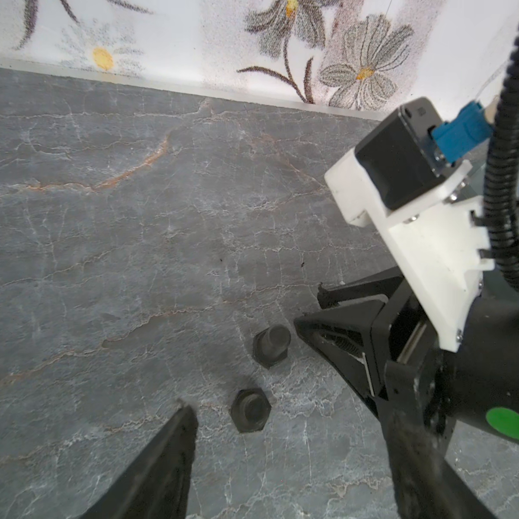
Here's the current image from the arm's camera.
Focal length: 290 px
* **estimated depth of the dark hex nut at column 269, row 354:** 0.20 m
* **the dark hex nut at column 269, row 354 left/right of gripper:** left
